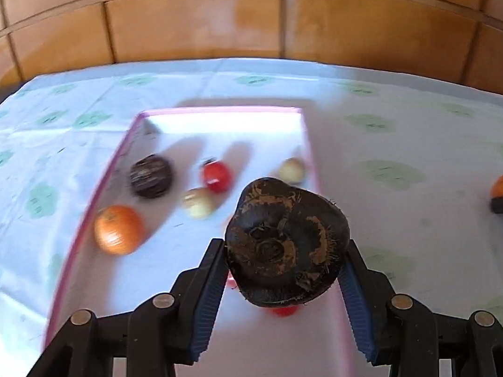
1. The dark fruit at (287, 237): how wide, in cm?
Around 4.5 cm
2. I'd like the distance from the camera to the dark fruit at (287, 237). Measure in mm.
Around 100 mm
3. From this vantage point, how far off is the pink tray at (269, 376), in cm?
Around 14.5 cm
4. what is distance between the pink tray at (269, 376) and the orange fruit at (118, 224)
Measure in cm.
Around 14.7 cm
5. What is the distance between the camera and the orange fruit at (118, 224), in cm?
Around 18.3 cm
